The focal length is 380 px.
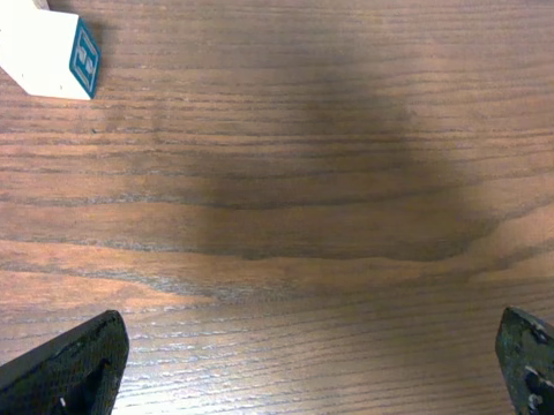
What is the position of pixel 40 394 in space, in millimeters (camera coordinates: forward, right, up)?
(70, -42, -34)

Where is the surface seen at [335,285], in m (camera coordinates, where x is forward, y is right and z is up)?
(0.195, 0.031, -0.041)

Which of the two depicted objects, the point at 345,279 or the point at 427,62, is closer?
the point at 345,279

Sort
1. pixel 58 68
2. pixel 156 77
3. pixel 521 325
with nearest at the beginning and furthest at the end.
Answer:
pixel 521 325 < pixel 58 68 < pixel 156 77

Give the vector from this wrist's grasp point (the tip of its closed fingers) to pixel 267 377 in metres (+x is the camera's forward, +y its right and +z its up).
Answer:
(0.087, -0.011, -0.048)

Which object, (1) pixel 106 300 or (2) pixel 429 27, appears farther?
(2) pixel 429 27

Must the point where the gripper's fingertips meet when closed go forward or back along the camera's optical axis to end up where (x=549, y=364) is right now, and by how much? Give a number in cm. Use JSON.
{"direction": "back", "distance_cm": 2.3}

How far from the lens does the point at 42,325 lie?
0.588ft

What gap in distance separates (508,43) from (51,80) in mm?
278

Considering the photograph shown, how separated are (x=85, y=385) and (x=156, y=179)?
12.8 cm

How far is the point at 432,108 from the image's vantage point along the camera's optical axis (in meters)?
0.225

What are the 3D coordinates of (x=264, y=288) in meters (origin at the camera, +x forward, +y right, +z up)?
(0.192, -0.006, -0.041)

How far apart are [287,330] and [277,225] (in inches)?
2.11

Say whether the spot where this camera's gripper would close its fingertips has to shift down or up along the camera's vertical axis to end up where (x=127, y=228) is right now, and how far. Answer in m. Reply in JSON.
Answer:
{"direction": "up", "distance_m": 0.024}

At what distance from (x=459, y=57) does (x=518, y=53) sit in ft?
0.150

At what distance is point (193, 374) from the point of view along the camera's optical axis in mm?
180

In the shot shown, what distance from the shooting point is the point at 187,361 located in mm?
181

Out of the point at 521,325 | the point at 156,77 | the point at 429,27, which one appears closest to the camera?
the point at 521,325

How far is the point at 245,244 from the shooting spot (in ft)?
0.643

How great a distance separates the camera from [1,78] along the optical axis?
0.205m

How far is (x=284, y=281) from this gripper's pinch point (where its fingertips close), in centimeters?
9.9

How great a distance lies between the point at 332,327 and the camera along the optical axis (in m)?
0.190

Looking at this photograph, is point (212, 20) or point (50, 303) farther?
point (212, 20)

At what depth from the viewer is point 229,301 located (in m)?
0.189

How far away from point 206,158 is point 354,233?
9.0 cm

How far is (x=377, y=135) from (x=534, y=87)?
0.121 meters

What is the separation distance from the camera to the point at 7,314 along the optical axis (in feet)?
0.588
